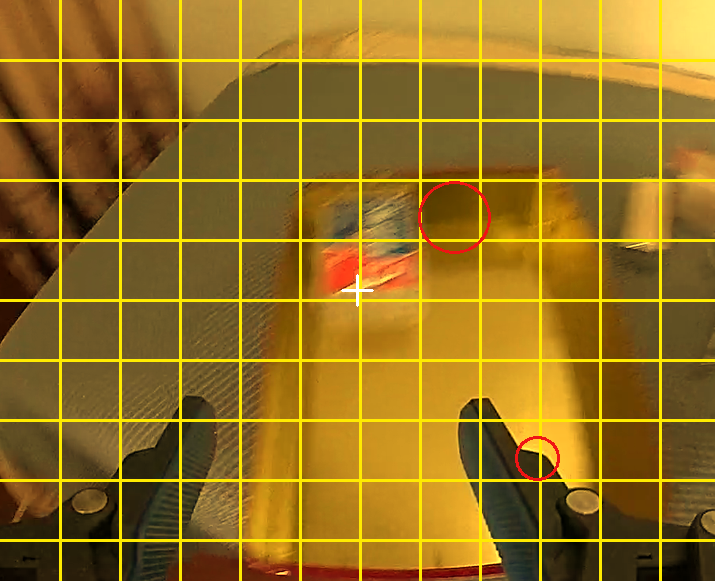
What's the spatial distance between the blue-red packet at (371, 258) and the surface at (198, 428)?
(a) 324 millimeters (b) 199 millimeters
b
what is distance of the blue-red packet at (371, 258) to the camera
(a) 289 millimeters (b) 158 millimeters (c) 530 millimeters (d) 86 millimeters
a
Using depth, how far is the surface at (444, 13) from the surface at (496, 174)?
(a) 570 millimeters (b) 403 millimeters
b
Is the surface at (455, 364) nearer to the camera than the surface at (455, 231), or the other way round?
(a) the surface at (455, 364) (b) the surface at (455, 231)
a
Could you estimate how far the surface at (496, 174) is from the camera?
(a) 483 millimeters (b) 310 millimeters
b
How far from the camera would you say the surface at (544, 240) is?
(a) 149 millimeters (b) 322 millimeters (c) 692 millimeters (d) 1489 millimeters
b
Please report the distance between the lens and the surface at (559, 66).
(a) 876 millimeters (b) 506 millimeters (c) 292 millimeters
b
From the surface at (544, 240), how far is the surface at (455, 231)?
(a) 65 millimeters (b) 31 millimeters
a
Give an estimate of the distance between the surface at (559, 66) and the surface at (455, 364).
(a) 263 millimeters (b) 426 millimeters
b
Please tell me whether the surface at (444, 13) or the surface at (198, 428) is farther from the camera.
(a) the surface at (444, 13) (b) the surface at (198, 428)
a
